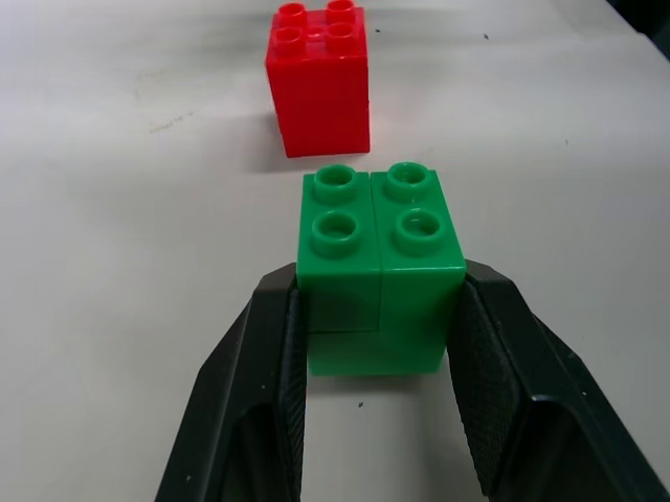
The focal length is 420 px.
(1) How long does the green cube measure from end to end, in millimeters? Number only.
Solution: 46
(2) I'm about to grab the green cube. How wide is it, in millimeters? Number only.
Solution: 31
(3) What's the distance from my viewpoint to the green cube, in millimeters? Number only.
Solution: 78
